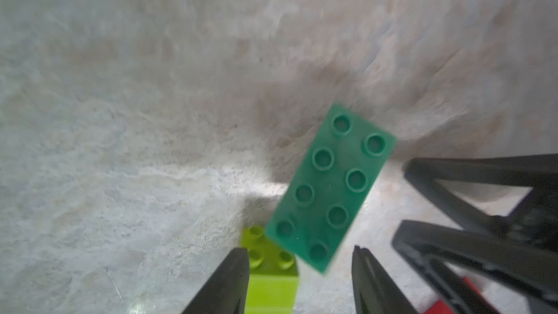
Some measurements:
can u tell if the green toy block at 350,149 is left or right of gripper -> right
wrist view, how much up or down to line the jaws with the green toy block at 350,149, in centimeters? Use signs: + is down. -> -3.6
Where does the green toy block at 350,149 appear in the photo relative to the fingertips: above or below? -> above
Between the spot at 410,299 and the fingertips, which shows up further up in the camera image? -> the fingertips
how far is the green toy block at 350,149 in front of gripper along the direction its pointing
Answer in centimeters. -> 2.1
